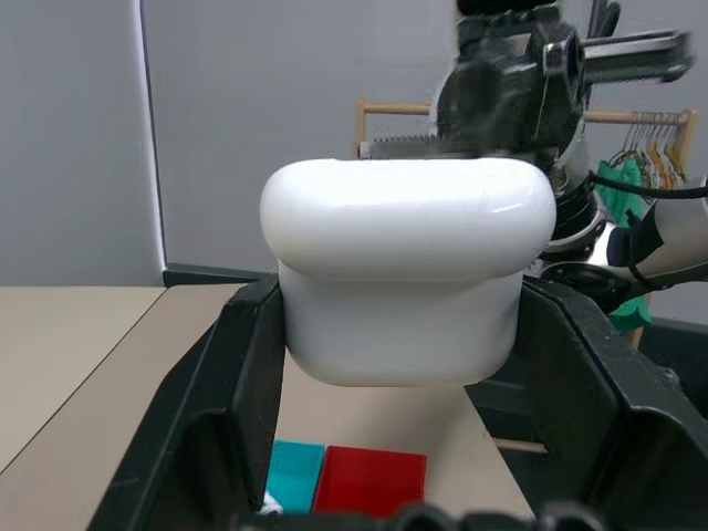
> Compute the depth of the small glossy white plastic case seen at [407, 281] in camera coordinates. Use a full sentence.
Relative to the camera, the small glossy white plastic case seen at [407, 281] sits at a depth of 82 millimeters.
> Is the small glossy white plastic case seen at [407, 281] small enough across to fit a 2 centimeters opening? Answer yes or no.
no
